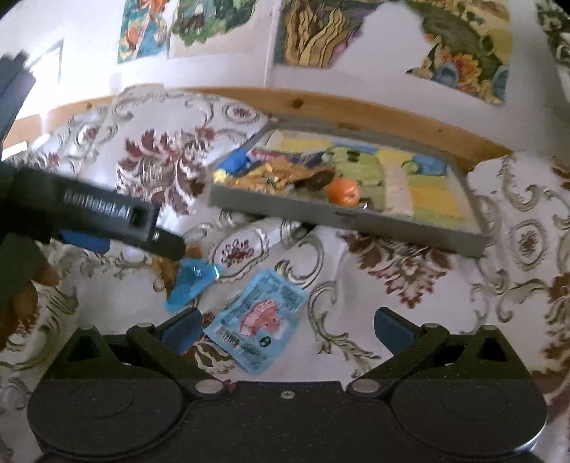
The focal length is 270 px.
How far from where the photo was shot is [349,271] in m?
0.273

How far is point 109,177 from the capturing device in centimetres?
29.1

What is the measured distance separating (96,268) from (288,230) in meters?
0.231

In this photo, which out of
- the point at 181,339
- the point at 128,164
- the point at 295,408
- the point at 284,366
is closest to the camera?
the point at 295,408

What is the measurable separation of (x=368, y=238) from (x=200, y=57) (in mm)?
611

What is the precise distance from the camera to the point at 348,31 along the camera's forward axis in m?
0.419

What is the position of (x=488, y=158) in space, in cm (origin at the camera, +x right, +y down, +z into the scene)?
(39.7, -17.3, 39.7)

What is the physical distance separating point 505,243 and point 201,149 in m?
0.449

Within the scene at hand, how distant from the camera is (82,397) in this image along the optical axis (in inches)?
1.59

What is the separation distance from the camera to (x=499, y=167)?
1.068ft

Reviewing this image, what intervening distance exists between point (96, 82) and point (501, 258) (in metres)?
1.200

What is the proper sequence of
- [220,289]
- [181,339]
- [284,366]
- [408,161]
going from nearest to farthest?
1. [181,339]
2. [284,366]
3. [220,289]
4. [408,161]

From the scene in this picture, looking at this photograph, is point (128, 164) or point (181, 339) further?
point (128, 164)

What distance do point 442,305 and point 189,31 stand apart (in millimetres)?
791

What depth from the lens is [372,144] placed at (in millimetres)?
464

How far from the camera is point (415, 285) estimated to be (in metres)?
0.250

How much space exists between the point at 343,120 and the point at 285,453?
52.5cm

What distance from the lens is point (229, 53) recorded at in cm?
50.6

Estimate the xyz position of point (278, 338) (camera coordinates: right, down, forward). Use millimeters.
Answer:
(-9, 82, 226)

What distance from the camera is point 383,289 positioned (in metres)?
0.255

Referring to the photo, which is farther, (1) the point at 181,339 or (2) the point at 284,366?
(2) the point at 284,366

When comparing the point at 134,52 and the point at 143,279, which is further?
the point at 134,52

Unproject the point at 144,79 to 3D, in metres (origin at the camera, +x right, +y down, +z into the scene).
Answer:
(-0.426, -0.492, 0.589)
